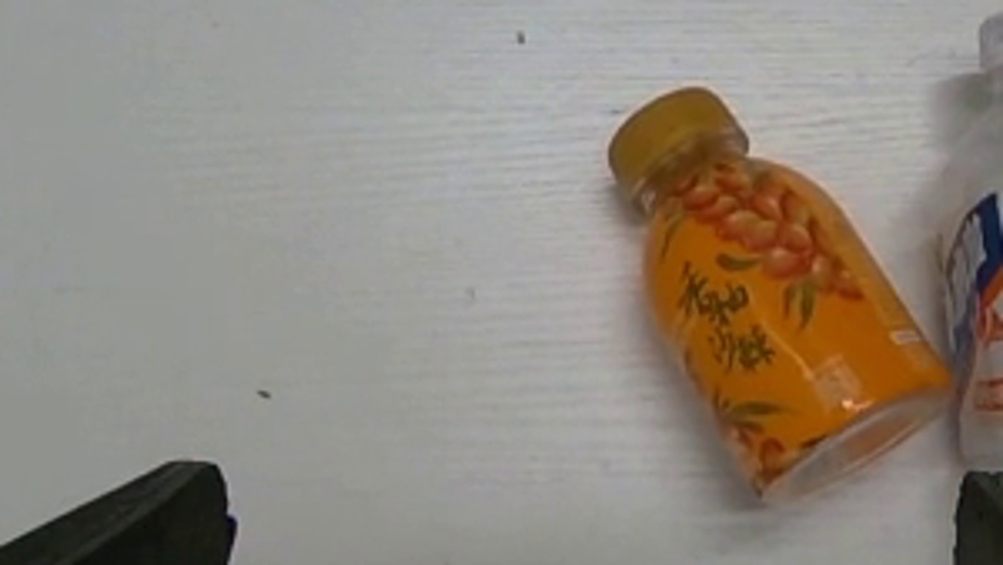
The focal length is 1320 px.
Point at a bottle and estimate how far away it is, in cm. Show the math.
Pixel: (784, 322)
Opposite edges: (667, 336), (850, 230)
Size in pixels = √((850 − 667)² + (336 − 230)²) = 211 px
Actual size ≈ 5.8 cm
Distance = focal length × actual size ÷ size in pixels = 1320 × 5.8 ÷ 211 = 36.3 cm
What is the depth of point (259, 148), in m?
0.414
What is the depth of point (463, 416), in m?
0.407
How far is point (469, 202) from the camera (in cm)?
41.5
